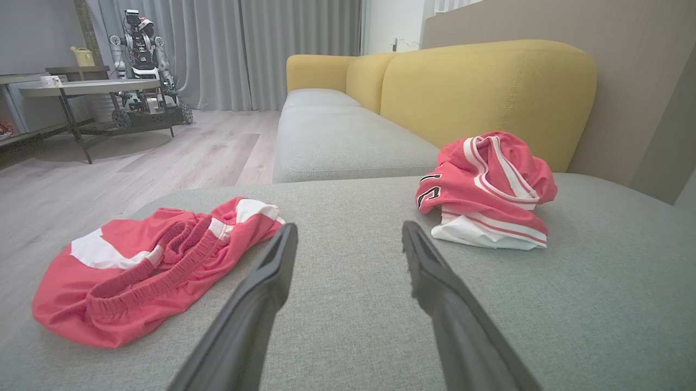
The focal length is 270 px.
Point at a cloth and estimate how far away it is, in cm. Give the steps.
Position in the image: (489, 182)
Endpoints: (423, 176), (550, 200)
Span in the image = √((550 - 423)² + (200 - 176)²) = 129 px
Actual span ≈ 17.5 cm
Depth = focal length × actual span / span in the image = 270 × 17.5 / 129 = 36.6 cm
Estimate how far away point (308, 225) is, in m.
0.373
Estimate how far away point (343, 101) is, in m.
1.894
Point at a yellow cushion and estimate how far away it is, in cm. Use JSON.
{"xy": [513, 86], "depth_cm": 67.5}
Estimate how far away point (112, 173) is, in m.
1.496
